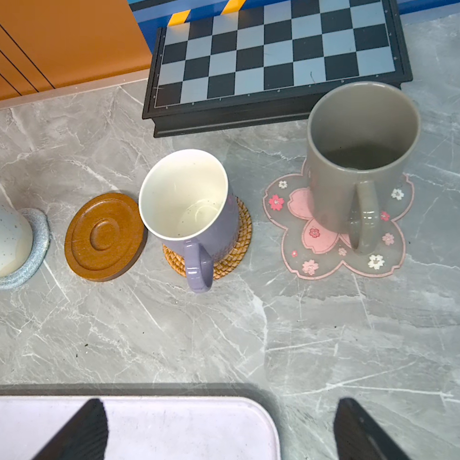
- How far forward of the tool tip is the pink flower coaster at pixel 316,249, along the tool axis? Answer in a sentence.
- The forward distance from the fingertips along the approach axis to the pink flower coaster at pixel 316,249 is 22.6 cm.
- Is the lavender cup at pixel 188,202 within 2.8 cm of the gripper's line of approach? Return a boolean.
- False
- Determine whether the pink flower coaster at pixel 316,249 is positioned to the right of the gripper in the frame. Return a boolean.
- True
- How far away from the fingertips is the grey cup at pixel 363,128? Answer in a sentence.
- Right now, the grey cup at pixel 363,128 is 27.1 cm from the gripper tips.
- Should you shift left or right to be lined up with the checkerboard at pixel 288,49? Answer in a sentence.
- Relative to the gripper, the checkerboard at pixel 288,49 is on the right.
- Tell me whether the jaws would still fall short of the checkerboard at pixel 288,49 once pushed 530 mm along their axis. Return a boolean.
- False
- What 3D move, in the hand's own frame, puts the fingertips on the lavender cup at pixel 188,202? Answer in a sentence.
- In the tool frame, the offset from the fingertips to the lavender cup at pixel 188,202 is 3.2 cm to the left, 4.6 cm down and 27.8 cm forward.
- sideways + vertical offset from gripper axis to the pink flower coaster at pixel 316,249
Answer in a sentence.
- To center the pink flower coaster at pixel 316,249 on the tool axis, the gripper moves 10.5 cm to the right and 7.6 cm down.
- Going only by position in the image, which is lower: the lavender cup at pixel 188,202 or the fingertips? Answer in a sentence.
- The fingertips are lower in the image.
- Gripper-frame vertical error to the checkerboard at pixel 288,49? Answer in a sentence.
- The up/down offset of the checkerboard at pixel 288,49 from the tool axis, in the tool frame, is 10.1 cm up.
